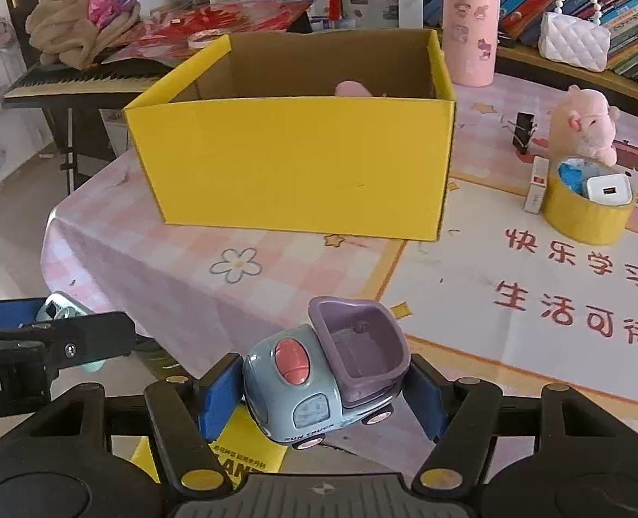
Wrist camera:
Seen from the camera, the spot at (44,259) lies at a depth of 0.434 m.
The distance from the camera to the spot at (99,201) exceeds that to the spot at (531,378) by 0.175 m.
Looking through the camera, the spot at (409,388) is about 0.119 m away.
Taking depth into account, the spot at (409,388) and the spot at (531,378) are 0.151 m apart.
